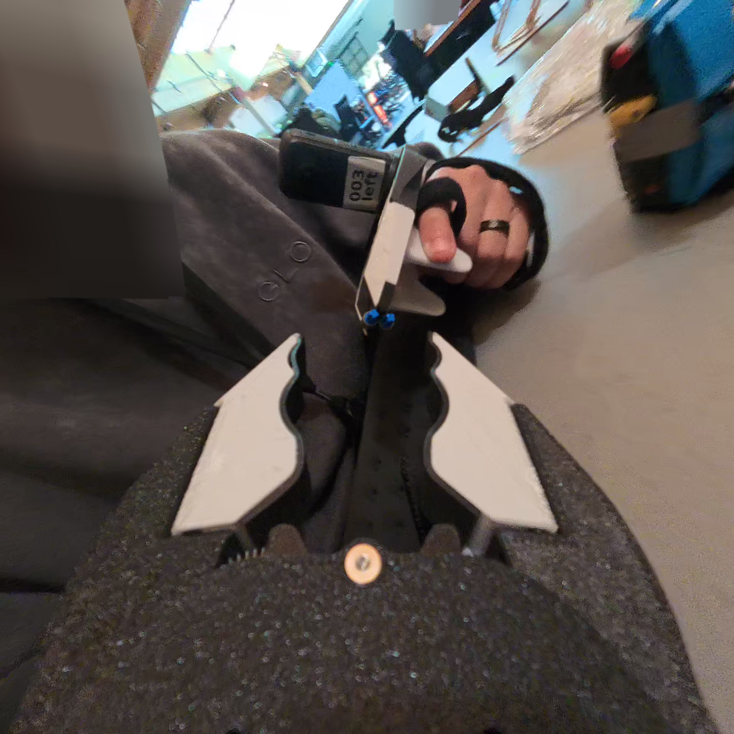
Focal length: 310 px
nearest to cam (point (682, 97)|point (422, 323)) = point (682, 97)
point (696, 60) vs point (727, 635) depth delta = 4.2 cm
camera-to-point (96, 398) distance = 19.7 cm
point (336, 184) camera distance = 24.3 cm
